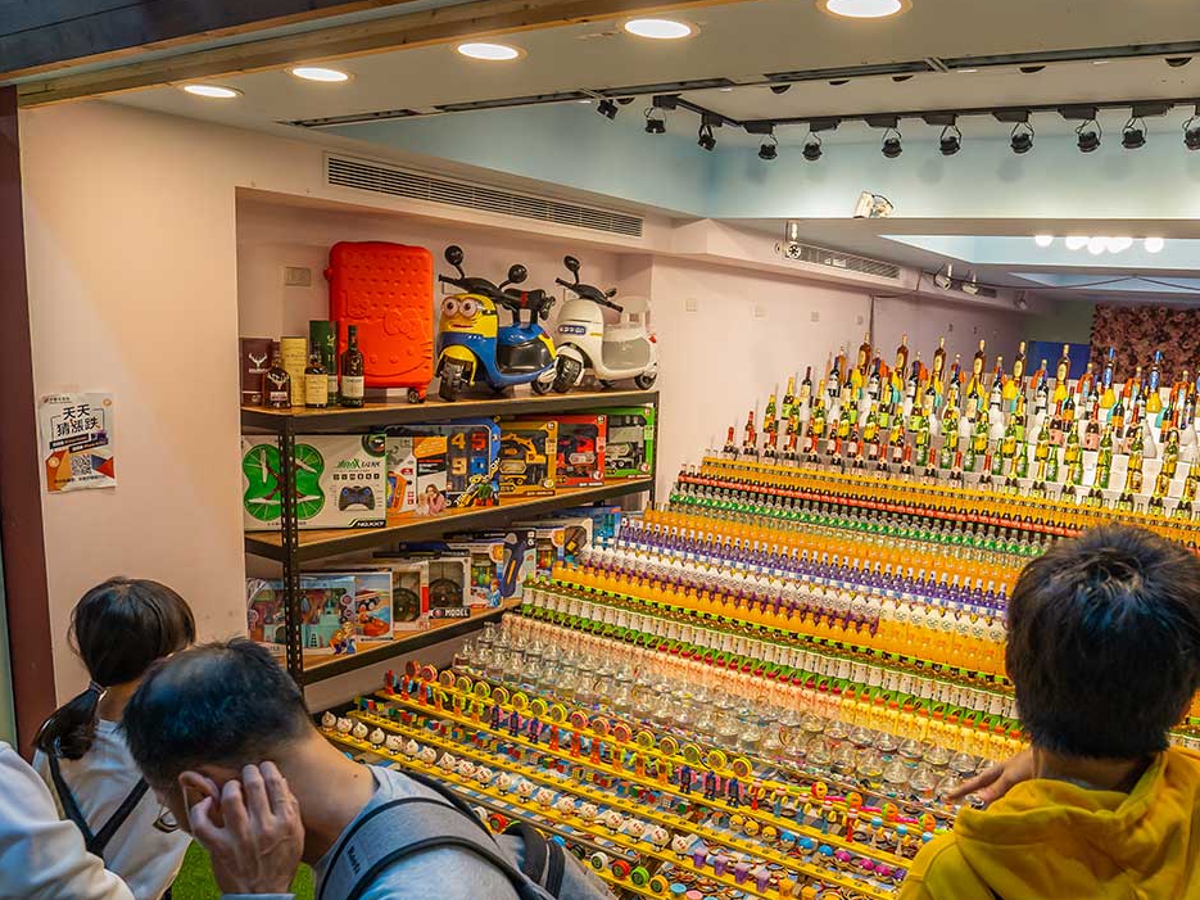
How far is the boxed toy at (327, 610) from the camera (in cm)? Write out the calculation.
Edges: (326, 572), (328, 656)
Real size ≈ 39.6 cm
Apparent size = √((328 - 326)² + (656 - 572)²) = 84 px
Focal length ≈ 980 px
Distance = focal length × real size / apparent size = 980 × 39.6 / 84 = 462.0 cm
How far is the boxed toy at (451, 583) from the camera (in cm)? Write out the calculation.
Edges: (449, 555), (449, 619)
Real size ≈ 34.1 cm
Apparent size = 619 - 555 = 64 px
Distance = focal length × real size / apparent size = 980 × 34.1 / 64 = 522.2 cm
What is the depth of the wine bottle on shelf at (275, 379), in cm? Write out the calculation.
Edges: (277, 341), (277, 409)
Real size ≈ 30.2 cm
Apparent size = 409 - 341 = 68 px
Distance = focal length × real size / apparent size = 980 × 30.2 / 68 = 435.2 cm
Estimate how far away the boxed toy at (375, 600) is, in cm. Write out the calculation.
Edges: (372, 567), (373, 641)
Real size ≈ 36.3 cm
Apparent size = √((373 - 372)² + (641 - 567)²) = 74 px
Distance = focal length × real size / apparent size = 980 × 36.3 / 74 = 480.7 cm
